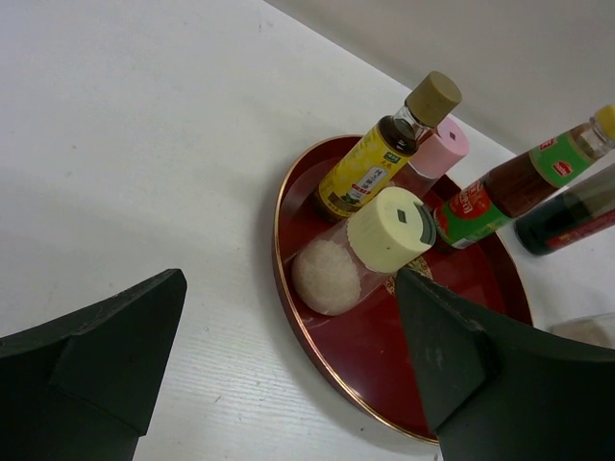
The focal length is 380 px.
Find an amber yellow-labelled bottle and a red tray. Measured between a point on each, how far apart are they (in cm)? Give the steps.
Amber yellow-labelled bottle: at (382, 151), depth ~ 27.5 cm
Red tray: at (357, 348), depth ~ 29.8 cm
Gap in the image plane ~ 15.3 cm
Depth gap = 29.8 - 27.5 = 2.3 cm
Total distance = sqrt(gap in the image plane**2 + depth gap**2) = sqrt(15.3**2 + 2.3**2) = 15.5 cm
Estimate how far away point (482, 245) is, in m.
0.445
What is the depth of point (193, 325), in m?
0.252
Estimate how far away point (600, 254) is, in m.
0.610
